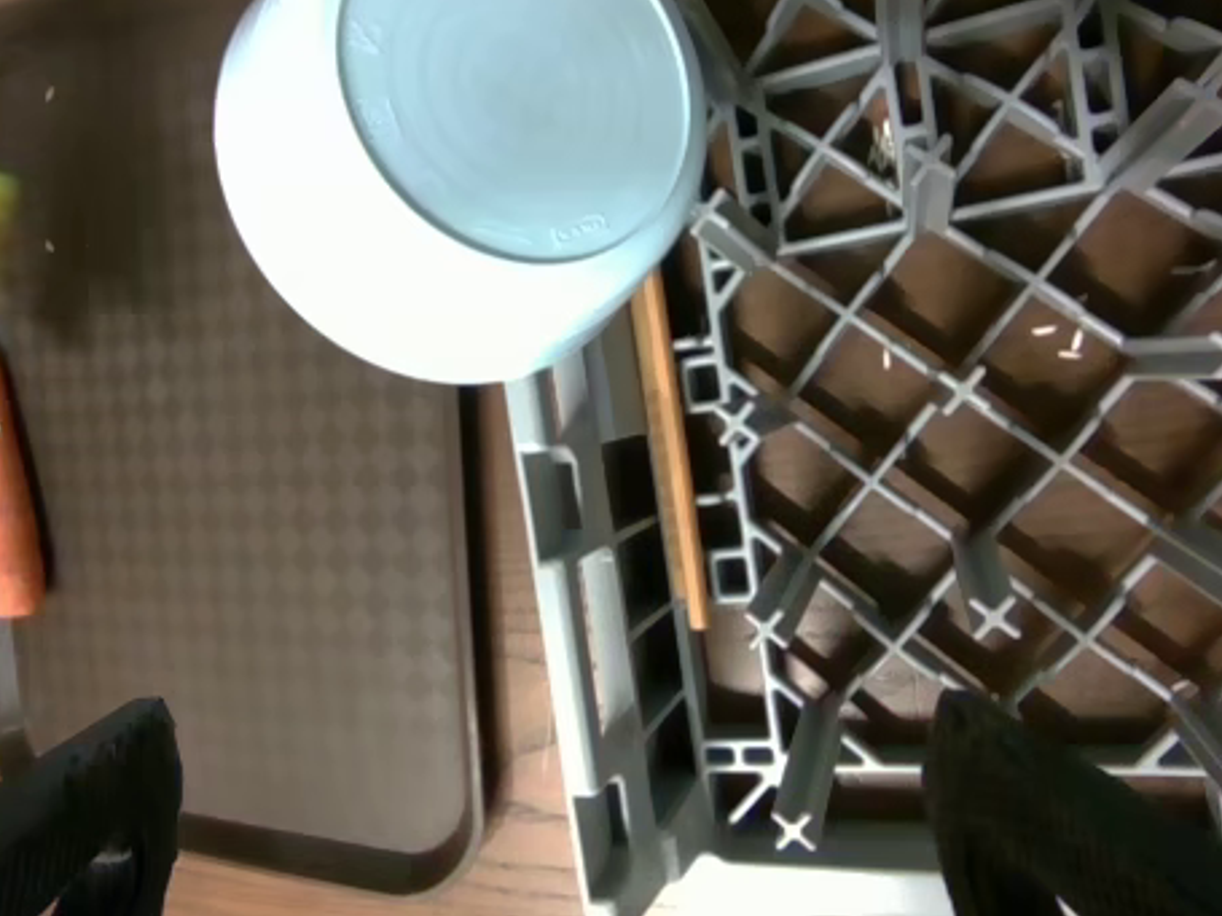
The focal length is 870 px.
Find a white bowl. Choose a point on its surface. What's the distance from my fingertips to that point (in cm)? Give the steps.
Where the fingertips would meet: at (551, 770), depth: about 9.5 cm
White bowl: at (463, 106), depth: about 17.9 cm
Ahead = object depth - fingertip depth = 17.9 - 9.5 = 8.4 cm
Right of the fingertips: about -1.8 cm
Down from the fingertips: about -10.6 cm
Distance = sqrt(ahead^2 + right^2 + down^2) = sqrt(8.4^2 + (-1.8)^2 + (-10.6)^2) = 13.6 cm
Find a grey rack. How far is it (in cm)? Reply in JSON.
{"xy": [696, 780], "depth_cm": 30.6}
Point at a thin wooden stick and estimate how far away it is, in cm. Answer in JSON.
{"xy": [664, 409], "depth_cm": 29.2}
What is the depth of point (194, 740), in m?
0.422
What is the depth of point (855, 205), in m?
0.283
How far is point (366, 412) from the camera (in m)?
0.370
